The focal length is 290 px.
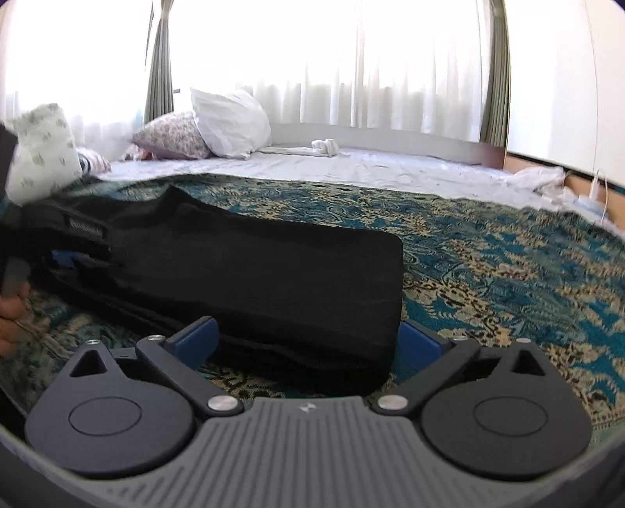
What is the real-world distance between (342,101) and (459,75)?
2.564ft

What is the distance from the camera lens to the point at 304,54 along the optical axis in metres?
1.516

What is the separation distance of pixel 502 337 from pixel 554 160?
1263 mm

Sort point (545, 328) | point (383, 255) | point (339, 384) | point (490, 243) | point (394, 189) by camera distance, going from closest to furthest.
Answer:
point (339, 384) < point (545, 328) < point (383, 255) < point (490, 243) < point (394, 189)

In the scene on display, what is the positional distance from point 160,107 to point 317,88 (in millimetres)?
1040

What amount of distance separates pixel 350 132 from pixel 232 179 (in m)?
1.211

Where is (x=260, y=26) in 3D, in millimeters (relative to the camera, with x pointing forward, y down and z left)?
(1469, -1449, 323)

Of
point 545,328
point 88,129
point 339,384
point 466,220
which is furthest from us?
point 88,129

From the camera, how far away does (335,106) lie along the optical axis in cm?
161.1

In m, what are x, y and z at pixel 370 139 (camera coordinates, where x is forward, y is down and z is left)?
(1.654, -0.666, -0.364)

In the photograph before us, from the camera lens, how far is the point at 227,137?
44.74 inches

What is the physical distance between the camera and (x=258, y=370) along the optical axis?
0.151m

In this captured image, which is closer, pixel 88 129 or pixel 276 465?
pixel 276 465

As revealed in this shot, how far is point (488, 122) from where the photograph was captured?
145.5 cm

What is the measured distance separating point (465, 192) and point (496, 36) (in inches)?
57.46

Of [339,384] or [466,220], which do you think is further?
[466,220]

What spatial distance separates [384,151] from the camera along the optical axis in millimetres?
1661

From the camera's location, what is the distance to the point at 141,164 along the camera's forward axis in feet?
3.664

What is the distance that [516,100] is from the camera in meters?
1.169

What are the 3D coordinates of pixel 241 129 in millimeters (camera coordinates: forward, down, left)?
(1200, -536, 305)

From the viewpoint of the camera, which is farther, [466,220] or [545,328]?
[466,220]

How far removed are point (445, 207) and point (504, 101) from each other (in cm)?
142.2

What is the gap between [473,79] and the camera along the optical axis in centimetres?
138.8
